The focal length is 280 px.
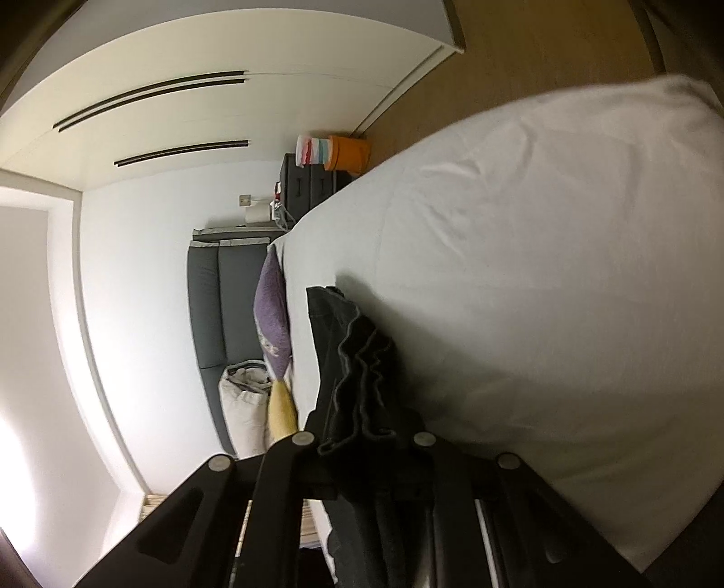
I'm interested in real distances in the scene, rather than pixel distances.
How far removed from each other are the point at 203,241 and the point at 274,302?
1347 mm

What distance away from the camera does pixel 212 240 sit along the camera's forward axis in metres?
1.832

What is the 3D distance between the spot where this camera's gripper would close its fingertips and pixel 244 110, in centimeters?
164.0

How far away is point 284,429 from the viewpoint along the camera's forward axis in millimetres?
1010

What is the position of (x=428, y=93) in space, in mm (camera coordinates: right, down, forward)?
(277, -896, 843)

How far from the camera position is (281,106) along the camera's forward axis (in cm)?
114.9

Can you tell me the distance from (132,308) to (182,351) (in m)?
0.588

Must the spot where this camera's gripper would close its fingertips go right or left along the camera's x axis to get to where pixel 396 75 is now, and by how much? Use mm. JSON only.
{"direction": "right", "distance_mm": 164}

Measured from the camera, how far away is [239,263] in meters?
1.880

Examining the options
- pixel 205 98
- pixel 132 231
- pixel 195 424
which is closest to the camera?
pixel 205 98

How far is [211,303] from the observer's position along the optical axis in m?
1.886

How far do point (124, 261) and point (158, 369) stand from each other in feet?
3.165

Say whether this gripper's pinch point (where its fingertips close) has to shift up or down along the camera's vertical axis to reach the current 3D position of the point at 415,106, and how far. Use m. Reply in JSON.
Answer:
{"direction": "up", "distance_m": 0.946}

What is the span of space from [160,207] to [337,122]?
1528 millimetres

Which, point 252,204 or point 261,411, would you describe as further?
point 252,204

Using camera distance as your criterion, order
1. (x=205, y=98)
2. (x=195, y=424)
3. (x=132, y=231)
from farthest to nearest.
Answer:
(x=195, y=424)
(x=132, y=231)
(x=205, y=98)

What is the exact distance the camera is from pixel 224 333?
6.370 feet

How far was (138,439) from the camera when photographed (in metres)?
1.894

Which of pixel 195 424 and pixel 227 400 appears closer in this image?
pixel 227 400

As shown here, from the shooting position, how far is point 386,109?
47.86 inches

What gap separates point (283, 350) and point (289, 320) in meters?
0.151

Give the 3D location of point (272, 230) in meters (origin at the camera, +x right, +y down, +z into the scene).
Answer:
(-0.637, -0.613, 1.900)

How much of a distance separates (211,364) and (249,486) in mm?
2242

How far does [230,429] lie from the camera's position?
5.269 ft

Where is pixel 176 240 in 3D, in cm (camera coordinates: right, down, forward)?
(-145.2, -58.8, 181.1)

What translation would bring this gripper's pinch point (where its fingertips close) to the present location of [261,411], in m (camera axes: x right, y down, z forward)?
(-0.597, 0.546, 1.412)
